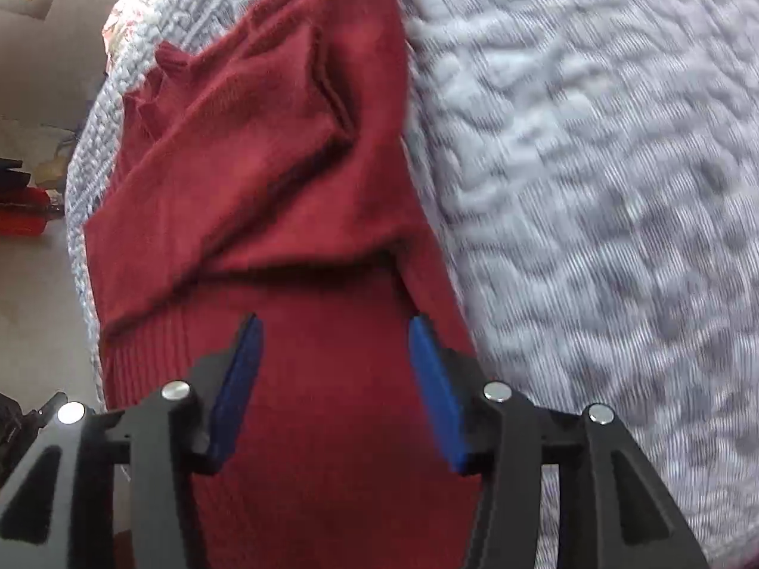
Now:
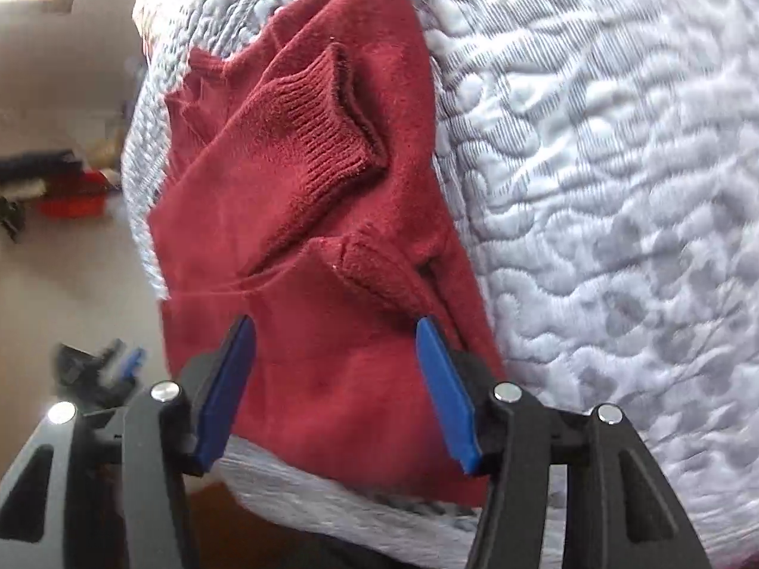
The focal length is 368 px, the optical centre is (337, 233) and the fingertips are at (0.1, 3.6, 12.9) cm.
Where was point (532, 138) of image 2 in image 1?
[509, 110]
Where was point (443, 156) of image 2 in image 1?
[411, 136]
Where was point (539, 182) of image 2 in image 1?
[517, 153]
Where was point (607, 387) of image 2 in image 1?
[599, 379]
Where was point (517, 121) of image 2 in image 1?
[494, 95]
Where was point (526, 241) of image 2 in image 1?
[503, 217]
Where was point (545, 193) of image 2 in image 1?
[524, 164]
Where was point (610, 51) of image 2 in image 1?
[585, 31]
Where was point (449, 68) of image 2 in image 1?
[425, 51]
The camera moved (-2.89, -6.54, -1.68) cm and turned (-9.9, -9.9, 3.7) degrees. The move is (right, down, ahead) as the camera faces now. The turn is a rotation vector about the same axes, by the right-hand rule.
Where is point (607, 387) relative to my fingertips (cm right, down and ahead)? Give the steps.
In image 1: (599, 379)
Lens distortion: too large to triangulate
Estimated depth ≈ 15.1 cm
Right of the camera ≈ 15.2 cm
Down from the camera ≈ 8.7 cm
From the fingertips = (right, down, depth) - fingertips = (15.2, 8.7, 15.1) - (0.1, 3.6, 12.9) = (15.1, 5.1, 2.2) cm
Would closing now pinch that exact spot? no
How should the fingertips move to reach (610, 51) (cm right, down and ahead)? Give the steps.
In image 1: (585, 31)
Lens distortion: too large to triangulate
Estimated depth ≈ 11.9 cm
Right of the camera ≈ 12.7 cm
Down from the camera ≈ -8.5 cm
From the fingertips = (right, down, depth) - fingertips = (12.7, -8.5, 11.9) - (0.1, 3.6, 12.9) = (12.6, -12.1, -1.0) cm
Would closing now pinch that exact spot? no
